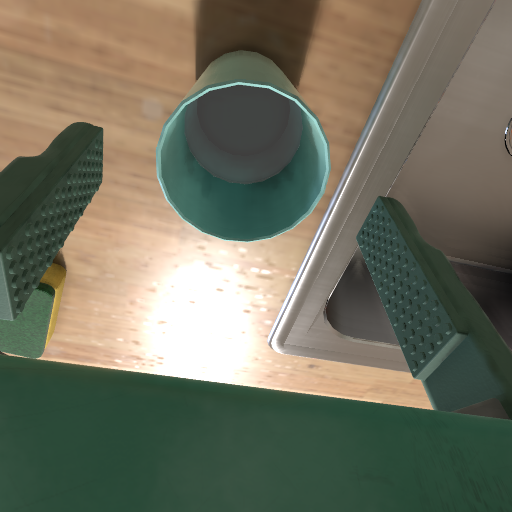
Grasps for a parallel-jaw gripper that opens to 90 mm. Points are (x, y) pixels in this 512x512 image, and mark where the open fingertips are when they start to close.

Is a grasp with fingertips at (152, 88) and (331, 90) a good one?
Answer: Yes

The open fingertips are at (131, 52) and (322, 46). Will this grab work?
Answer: No

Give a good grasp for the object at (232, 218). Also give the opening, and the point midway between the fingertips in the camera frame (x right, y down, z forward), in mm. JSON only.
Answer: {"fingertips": [[166, 110], [319, 112]], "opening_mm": 90, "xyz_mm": [-7, -86, 219]}

